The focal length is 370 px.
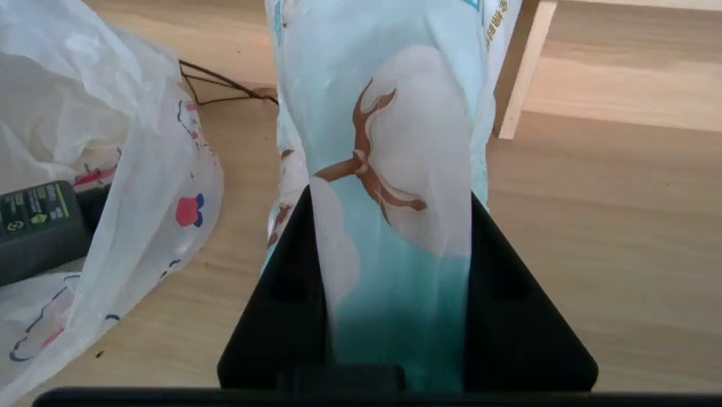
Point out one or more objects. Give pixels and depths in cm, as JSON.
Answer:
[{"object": "bottle", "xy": [37, 226], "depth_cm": 25.8}, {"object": "bag", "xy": [141, 209], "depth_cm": 23.0}, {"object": "tissue pack", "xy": [387, 193], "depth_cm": 7.8}]

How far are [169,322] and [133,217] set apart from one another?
0.235ft

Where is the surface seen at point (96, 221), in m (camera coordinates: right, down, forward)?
(-0.198, 0.014, 0.281)

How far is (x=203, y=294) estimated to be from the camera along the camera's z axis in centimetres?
26.2

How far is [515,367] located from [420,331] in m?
0.020

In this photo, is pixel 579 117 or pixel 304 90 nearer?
pixel 304 90

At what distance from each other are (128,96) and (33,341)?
213mm

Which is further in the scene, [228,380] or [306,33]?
[306,33]

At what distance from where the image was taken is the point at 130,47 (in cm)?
31.5

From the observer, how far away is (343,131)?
0.083 m

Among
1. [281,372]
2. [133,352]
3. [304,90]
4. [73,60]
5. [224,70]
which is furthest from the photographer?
[224,70]

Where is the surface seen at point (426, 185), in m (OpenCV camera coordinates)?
(0.014, -0.003, 0.078)

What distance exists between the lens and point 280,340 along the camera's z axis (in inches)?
2.78

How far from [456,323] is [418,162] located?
35mm

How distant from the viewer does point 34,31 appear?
11.99 inches

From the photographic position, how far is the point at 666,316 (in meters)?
0.268

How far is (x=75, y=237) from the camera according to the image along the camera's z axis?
27.2 cm

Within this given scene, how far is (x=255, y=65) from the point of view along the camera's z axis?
57.3cm
